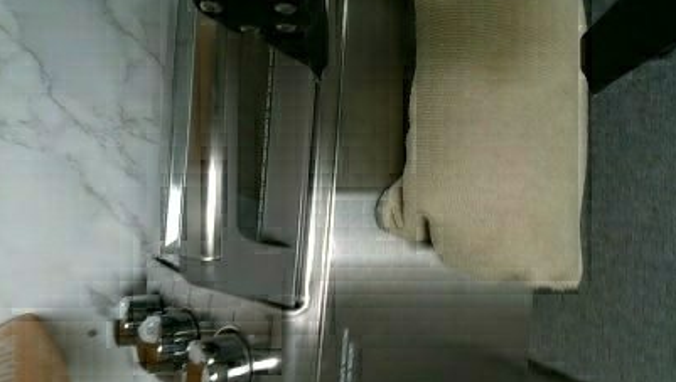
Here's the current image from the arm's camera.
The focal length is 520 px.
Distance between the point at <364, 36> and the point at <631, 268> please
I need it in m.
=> 0.314 meters.
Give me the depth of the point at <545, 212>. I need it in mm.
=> 248 millimeters.
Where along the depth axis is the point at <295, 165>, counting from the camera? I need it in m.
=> 0.268 meters.
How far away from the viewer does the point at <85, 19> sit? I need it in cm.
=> 39.4 centimeters.
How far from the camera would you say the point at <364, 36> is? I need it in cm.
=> 27.6 centimeters.
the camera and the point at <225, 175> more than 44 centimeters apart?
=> Nope.
